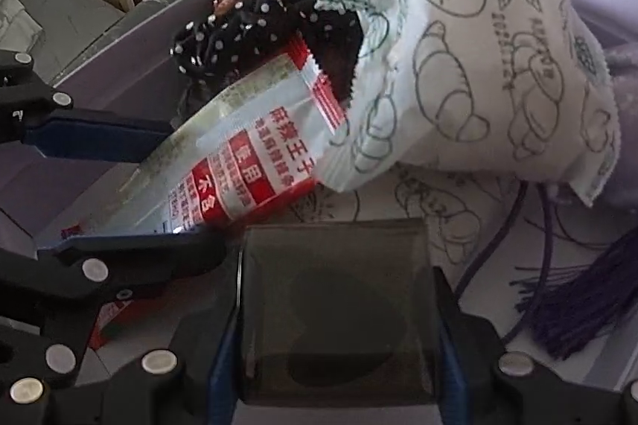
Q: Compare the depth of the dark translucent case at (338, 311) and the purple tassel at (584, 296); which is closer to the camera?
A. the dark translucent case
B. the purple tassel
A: A
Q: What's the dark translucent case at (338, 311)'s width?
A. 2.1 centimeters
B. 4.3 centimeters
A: B
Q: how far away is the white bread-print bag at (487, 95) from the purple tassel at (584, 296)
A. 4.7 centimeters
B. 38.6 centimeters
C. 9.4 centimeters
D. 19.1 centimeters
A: C
